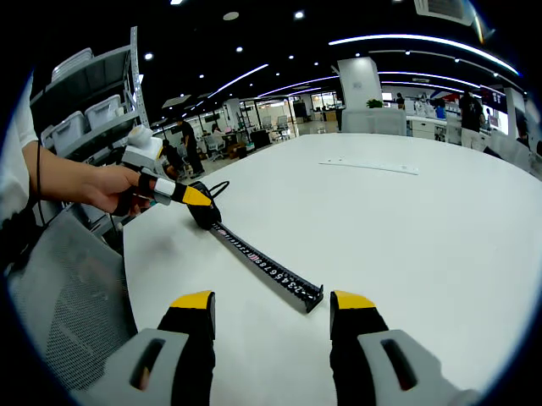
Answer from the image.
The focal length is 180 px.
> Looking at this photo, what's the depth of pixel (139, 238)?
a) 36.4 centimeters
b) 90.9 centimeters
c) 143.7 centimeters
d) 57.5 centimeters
a)
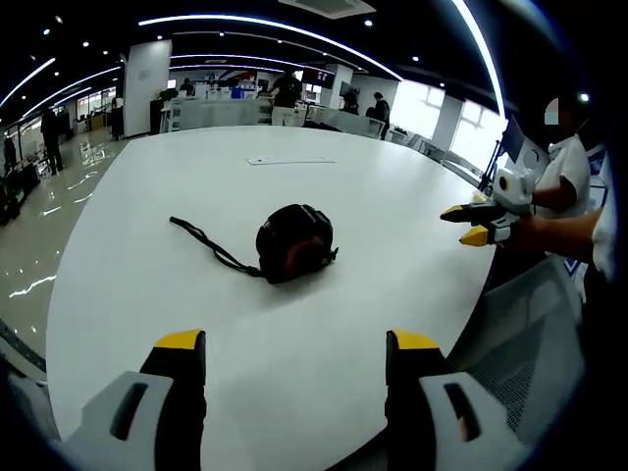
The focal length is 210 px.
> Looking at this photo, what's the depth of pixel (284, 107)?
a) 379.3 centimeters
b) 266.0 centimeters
b)
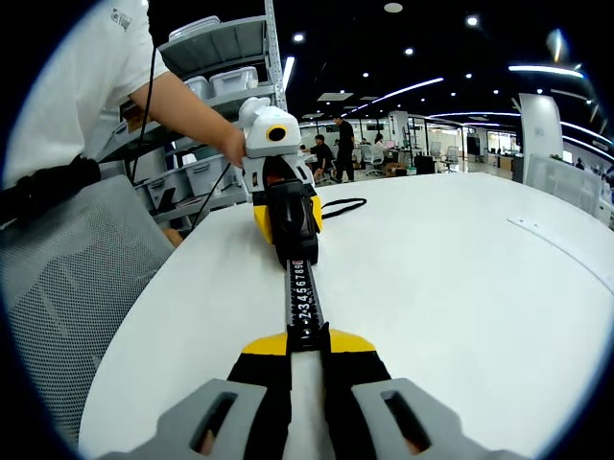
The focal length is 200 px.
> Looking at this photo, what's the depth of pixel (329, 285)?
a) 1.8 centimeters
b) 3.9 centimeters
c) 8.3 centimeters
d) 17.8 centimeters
d)
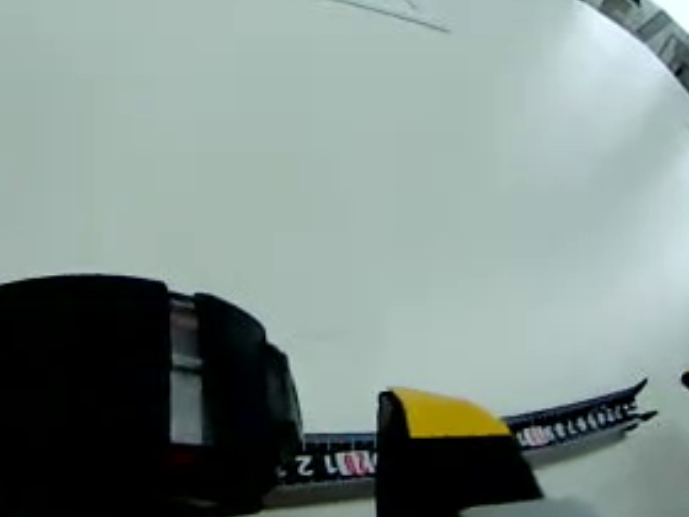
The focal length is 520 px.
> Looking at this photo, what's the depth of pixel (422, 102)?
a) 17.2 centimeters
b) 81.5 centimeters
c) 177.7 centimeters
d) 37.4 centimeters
d)
